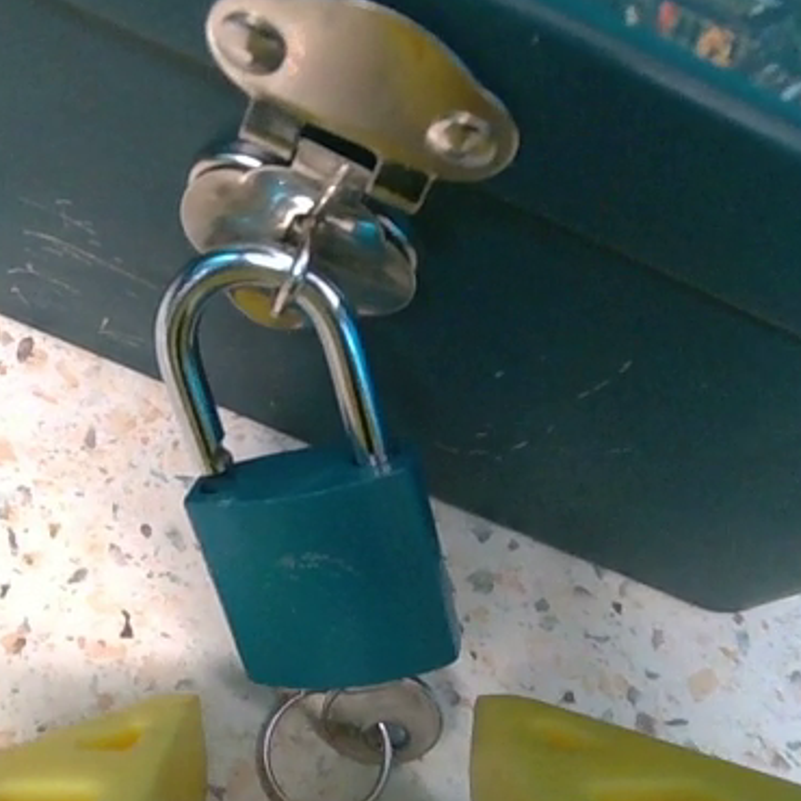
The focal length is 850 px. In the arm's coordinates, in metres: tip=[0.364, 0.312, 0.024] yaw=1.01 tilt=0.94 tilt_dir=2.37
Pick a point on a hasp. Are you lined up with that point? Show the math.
Hasp: at (356, 89)
Going straight down, the gripper lands at: (314, 745)
Gap right in the picture ~ -0.013 m, after correcting for the viewing angle (in raw pixels, the point is right of the landing spot)
Gap up in the picture ~ 0.037 m
Picture right, in the arm's axes = (cos(yaw), sin(yaw)) = (cos(1.01), sin(1.01)) = (0.532, 0.847)
Picture up, in the arm's axes = (-sin(yaw), cos(yaw)) = (-0.847, 0.532)
Move = gap right * picture right + gap up * picture up = -0.013 * (0.532, 0.847) + 0.037 * (-0.847, 0.532) = (-0.038, 0.009) m
Goal = tip + move = (0.364, 0.312) + (-0.038, 0.009) = (0.326, 0.321) m
Distance to move = sqrt((-0.038)**2 + 0.009**2) = 0.039 m
Lined up (within 0.02 m)? 0.039 >= 0.02, so no
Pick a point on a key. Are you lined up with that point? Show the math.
Key: at (369, 719)
Going straight down, the gripper lands at: (314, 745)
Gap right in the picture ~ 0.007 m
Gap up in the picture ~ 0.003 m
Picture right, in the arm's axes = (cos(yaw), sin(yaw)) = (cos(1.01), sin(1.01)) = (0.532, 0.847)
Picture up, in the arm's axes = (-sin(yaw), cos(yaw)) = (-0.847, 0.532)
Move = gap right * picture right + gap up * picture up = 0.007 * (0.532, 0.847) + 0.003 * (-0.847, 0.532) = (0.001, 0.008) m
Goal = tip + move = (0.364, 0.312) + (0.001, 0.008) = (0.365, 0.320) m
Distance to move = sqrt(0.001**2 + 0.008**2) = 0.008 m
Lined up (within 0.02 m)? 0.008 < 0.02, so yes
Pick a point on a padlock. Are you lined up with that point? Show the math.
Padlock: at (319, 587)
Going straight down, the gripper lands at: (314, 745)
Gap right in the picture ~ -0.005 m
Gap up in the picture ~ 0.012 m
Picture right, in the arm's axes = (cos(yaw), sin(yaw)) = (cos(1.01), sin(1.01)) = (0.532, 0.847)
Picture up, in the arm's axes = (-sin(yaw), cos(yaw)) = (-0.847, 0.532)
Move = gap right * picture right + gap up * picture up = -0.005 * (0.532, 0.847) + 0.012 * (-0.847, 0.532) = (-0.013, 0.002) m
Goal = tip + move = (0.364, 0.312) + (-0.013, 0.002) = (0.351, 0.314) m
Distance to move = sqrt((-0.013)**2 + 0.002**2) = 0.013 m
Lined up (within 0.02 m)? 0.013 < 0.02, so yes
